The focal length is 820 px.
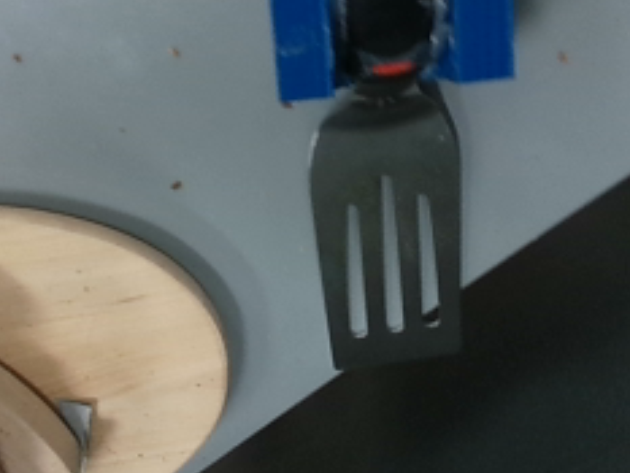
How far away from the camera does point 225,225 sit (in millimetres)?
241

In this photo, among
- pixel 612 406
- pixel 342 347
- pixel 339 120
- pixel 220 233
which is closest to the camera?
pixel 339 120

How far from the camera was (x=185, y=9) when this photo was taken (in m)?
0.210

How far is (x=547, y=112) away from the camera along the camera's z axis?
0.229 metres

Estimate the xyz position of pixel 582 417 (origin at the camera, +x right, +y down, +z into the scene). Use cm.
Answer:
(12.5, 8.4, 38.6)

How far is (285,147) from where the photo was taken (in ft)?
0.753

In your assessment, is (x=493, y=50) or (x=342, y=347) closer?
(x=493, y=50)

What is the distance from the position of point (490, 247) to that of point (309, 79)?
10.3cm

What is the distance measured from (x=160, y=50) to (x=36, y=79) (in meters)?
0.033

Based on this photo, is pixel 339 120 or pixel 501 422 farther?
pixel 501 422

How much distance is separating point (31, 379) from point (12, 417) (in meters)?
0.017

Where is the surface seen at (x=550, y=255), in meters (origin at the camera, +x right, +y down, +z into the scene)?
(0.111, 0.009, 0.390)

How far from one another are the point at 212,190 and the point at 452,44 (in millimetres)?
89

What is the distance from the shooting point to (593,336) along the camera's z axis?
16.16 inches

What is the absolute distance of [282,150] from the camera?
230mm

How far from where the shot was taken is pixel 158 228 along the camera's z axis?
9.43 inches

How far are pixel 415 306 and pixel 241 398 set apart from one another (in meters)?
0.065

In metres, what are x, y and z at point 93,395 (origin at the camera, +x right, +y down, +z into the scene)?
(-0.066, 0.047, 0.248)

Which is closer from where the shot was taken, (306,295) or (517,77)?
(517,77)

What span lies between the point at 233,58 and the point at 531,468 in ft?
0.843

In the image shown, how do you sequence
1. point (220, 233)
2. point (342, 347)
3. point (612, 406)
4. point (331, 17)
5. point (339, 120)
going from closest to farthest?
point (331, 17)
point (339, 120)
point (220, 233)
point (342, 347)
point (612, 406)

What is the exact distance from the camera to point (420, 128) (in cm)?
22.2

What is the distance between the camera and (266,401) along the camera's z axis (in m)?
0.275
